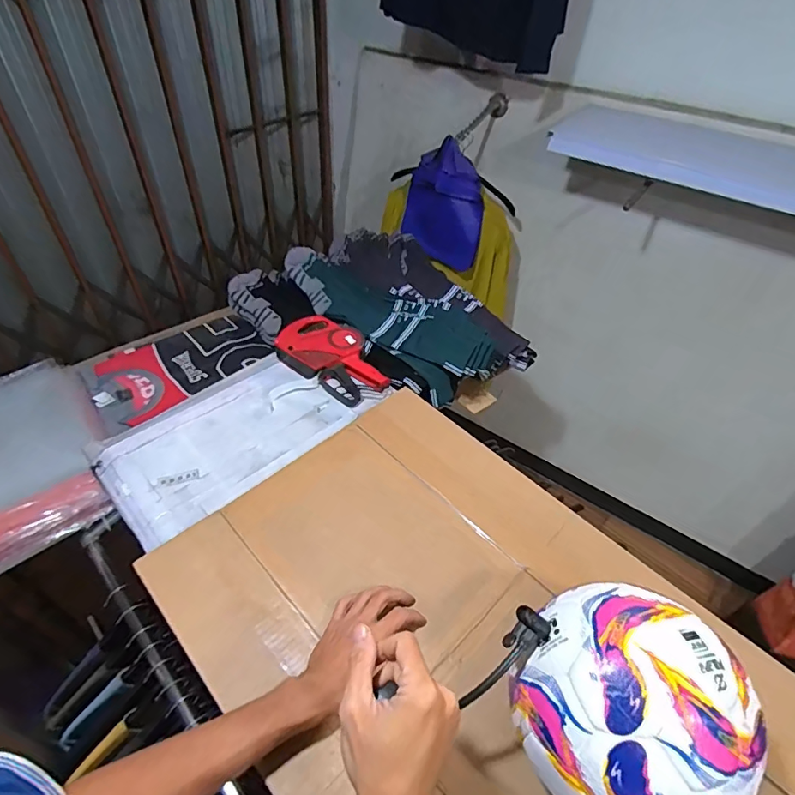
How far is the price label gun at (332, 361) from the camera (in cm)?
92.4
